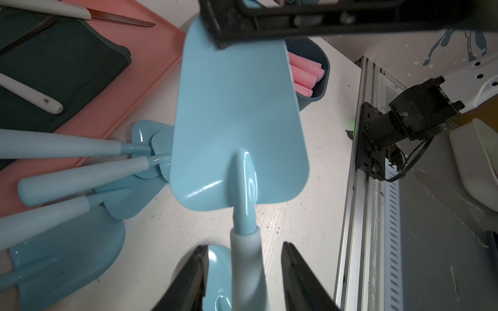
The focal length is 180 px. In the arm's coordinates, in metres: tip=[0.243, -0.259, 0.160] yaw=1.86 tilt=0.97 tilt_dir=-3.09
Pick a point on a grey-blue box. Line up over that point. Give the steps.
Grey-blue box: pixel (325, 83)
Where the gripper would land: (246, 250)
Offset right in the image ≈ 0.188 m
Offset up in the image ≈ 0.260 m
Image right, in the arm's axes = (cos(yaw), sin(yaw)) = (cos(1.86), sin(1.86)) = (-0.285, 0.958)
Image up, in the arm's axes = (-sin(yaw), cos(yaw)) = (-0.958, -0.285)
Move = offset right × image right + offset up × image up = 0.188 × (-0.285, 0.958) + 0.260 × (-0.958, -0.285) = (-0.303, 0.106) m
Goal = tip + move = (0.243, -0.259) + (-0.303, 0.106) = (-0.060, -0.153) m
Length of the move = √((-0.303)² + 0.106²) = 0.321 m
Lined up before moving (within 0.02 m)? 0.321 ≥ 0.02, so no
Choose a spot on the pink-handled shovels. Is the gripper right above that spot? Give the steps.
Pink-handled shovels: pixel (304, 72)
Where the gripper would land: (246, 250)
Offset right in the image ≈ 0.150 m
Offset up in the image ≈ 0.282 m
Image right, in the arm's axes = (cos(yaw), sin(yaw)) = (cos(1.86), sin(1.86)) = (-0.285, 0.958)
Image up, in the arm's axes = (-sin(yaw), cos(yaw)) = (-0.958, -0.285)
Move = offset right × image right + offset up × image up = 0.150 × (-0.285, 0.958) + 0.282 × (-0.958, -0.285) = (-0.313, 0.063) m
Goal = tip + move = (0.243, -0.259) + (-0.313, 0.063) = (-0.070, -0.196) m
Length of the move = √((-0.313)² + 0.063²) = 0.319 m
Lined up (within 0.02 m)? 0.319 ≥ 0.02, so no
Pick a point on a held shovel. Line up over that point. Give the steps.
Held shovel: pixel (237, 120)
Where the gripper would land: (246, 250)
Offset right in the image ≈ -0.016 m
Offset up in the image ≈ 0.055 m
Image right, in the arm's axes = (cos(yaw), sin(yaw)) = (cos(1.86), sin(1.86)) = (-0.285, 0.958)
Image up, in the arm's axes = (-sin(yaw), cos(yaw)) = (-0.958, -0.285)
Move = offset right × image right + offset up × image up = -0.016 × (-0.285, 0.958) + 0.055 × (-0.958, -0.285) = (-0.048, -0.031) m
Goal = tip + move = (0.243, -0.259) + (-0.048, -0.031) = (0.195, -0.290) m
Length of the move = √((-0.048)² + (-0.031)²) = 0.057 m
Lined up before moving (within 0.02 m)? 0.057 ≥ 0.02, so no
